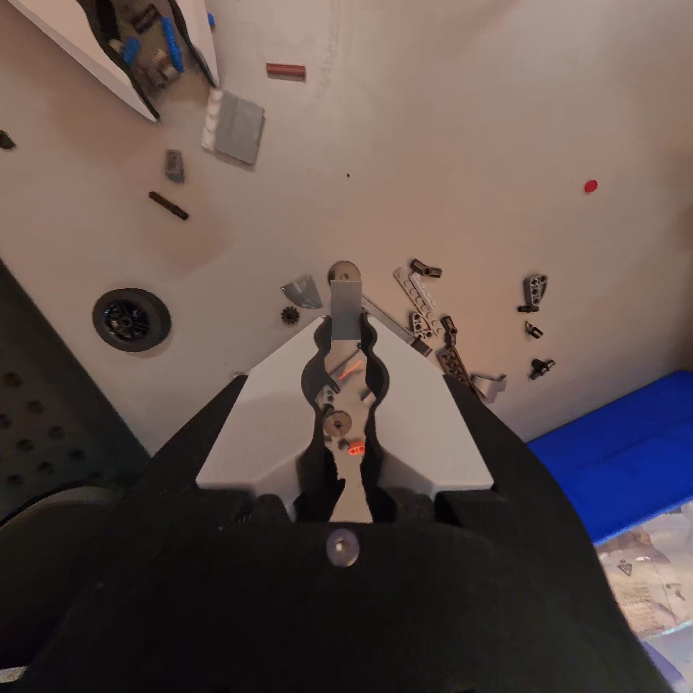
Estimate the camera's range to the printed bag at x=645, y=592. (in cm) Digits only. 18.7
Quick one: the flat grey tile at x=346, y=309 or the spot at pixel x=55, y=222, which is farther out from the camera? spot at pixel x=55, y=222
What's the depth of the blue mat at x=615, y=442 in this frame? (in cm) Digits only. 24.1
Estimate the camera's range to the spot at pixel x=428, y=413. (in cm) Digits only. 8.0
